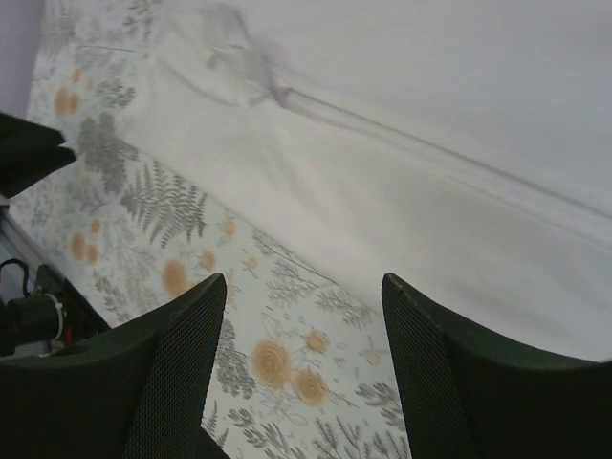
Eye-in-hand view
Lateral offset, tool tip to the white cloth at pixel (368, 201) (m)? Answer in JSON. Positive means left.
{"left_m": -0.046}
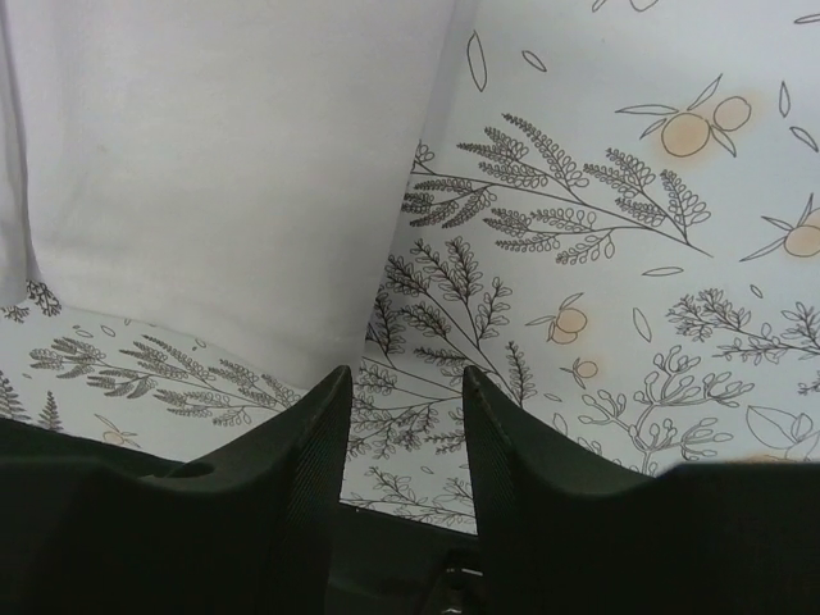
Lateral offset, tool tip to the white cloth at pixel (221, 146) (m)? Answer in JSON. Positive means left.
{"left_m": 0.052}
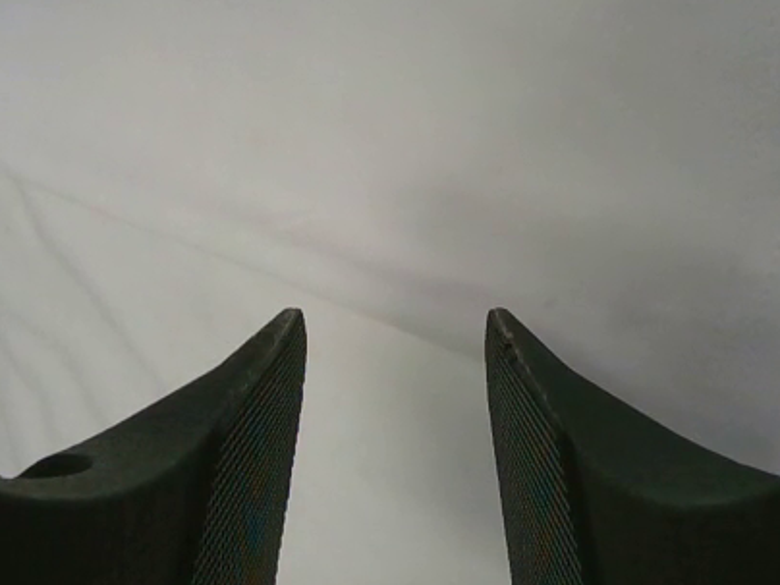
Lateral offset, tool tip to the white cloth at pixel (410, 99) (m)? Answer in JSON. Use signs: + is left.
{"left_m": -0.003}
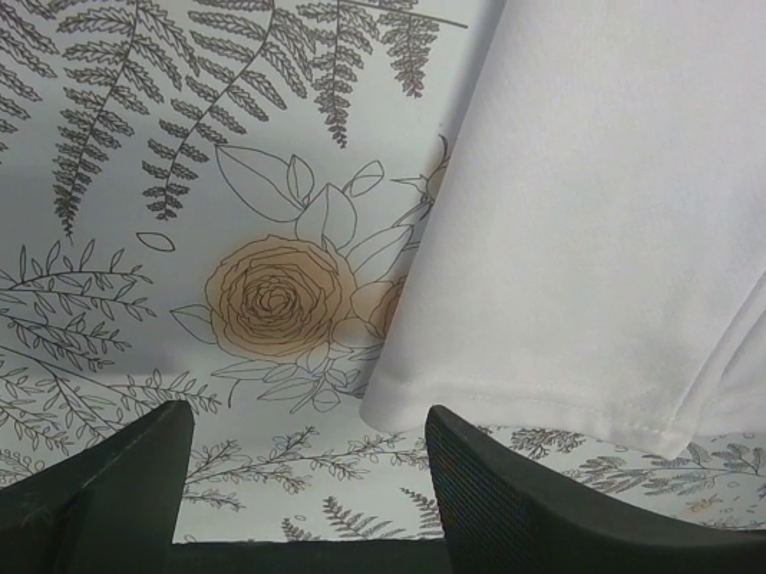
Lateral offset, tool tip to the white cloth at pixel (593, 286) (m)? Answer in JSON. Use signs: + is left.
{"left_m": -0.085}
